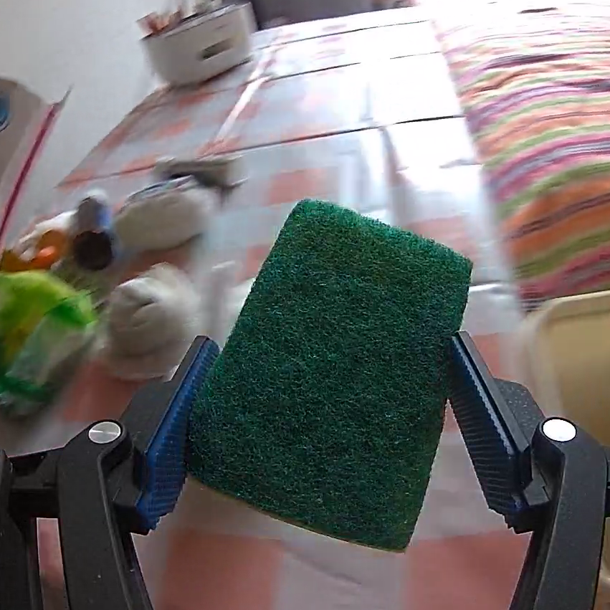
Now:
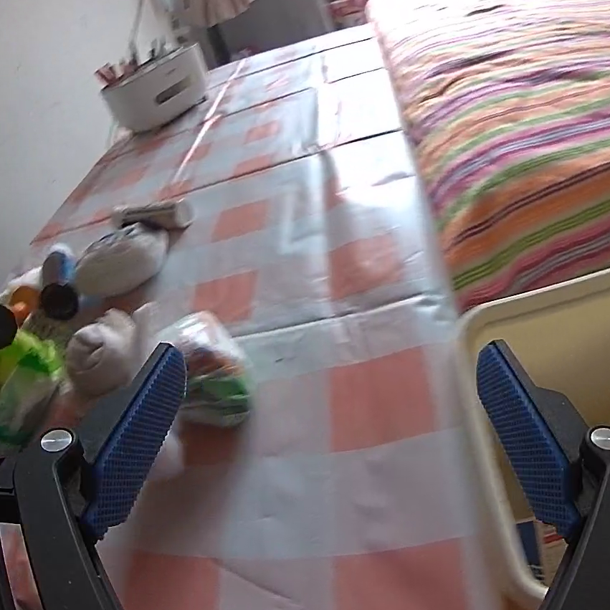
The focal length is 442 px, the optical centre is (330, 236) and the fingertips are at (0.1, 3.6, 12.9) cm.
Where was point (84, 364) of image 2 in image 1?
[129, 321]
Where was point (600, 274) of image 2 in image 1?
out of view
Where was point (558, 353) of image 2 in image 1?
[609, 354]
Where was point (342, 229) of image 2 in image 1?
[408, 207]
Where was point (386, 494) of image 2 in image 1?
[459, 479]
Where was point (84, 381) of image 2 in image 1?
[125, 339]
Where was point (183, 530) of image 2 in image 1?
[242, 509]
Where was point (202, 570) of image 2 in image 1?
[262, 552]
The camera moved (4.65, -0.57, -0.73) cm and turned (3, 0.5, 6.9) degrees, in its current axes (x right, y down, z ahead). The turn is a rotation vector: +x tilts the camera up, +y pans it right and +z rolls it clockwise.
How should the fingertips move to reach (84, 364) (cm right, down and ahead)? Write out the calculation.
In image 1: (129, 321)
Lens distortion: too large to triangulate
Depth ≈ 25.6 cm
Right of the camera ≈ -16.6 cm
Down from the camera ≈ 8.6 cm
From the fingertips = (right, down, depth) − fingertips = (-16.6, 8.6, 25.6) − (0.1, 3.6, 12.9) = (-16.7, 5.0, 12.7) cm
Is that point where the fingertips would close? no
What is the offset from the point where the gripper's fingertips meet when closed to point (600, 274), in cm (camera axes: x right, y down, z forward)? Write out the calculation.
In image 1: out of view, so can't triangulate
Depth ≈ 22.3 cm
Right of the camera ≈ 15.8 cm
Down from the camera ≈ 2.2 cm
From the fingertips = (right, down, depth) − fingertips = (15.8, 2.2, 22.3) − (0.1, 3.6, 12.9) = (15.7, -1.4, 9.4) cm
Is that point where the fingertips would close? no
